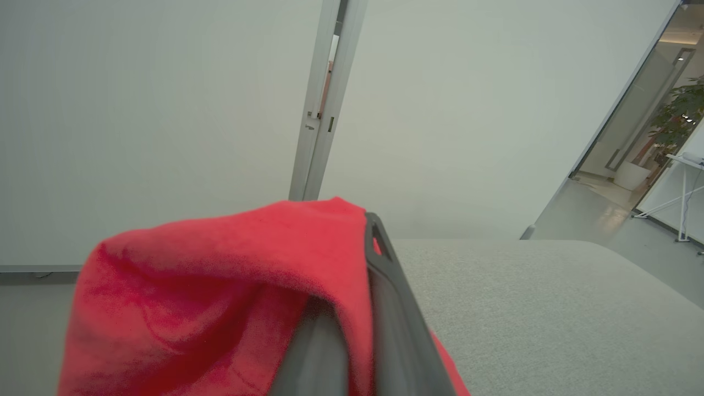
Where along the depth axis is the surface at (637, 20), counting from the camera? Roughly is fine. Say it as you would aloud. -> seven hundred twenty-seven millimetres
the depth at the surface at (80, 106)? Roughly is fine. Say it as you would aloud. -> four hundred fifty-one millimetres
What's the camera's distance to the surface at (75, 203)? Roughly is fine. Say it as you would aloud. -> five hundred twenty-nine millimetres
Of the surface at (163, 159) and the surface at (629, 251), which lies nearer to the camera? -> the surface at (163, 159)
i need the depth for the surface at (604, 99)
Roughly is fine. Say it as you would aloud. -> eight hundred fifty-two millimetres
